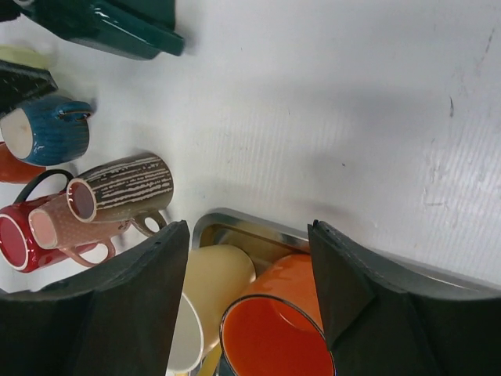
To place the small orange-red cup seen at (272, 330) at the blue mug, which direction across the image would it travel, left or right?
Left.
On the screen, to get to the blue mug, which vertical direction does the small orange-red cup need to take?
Up.
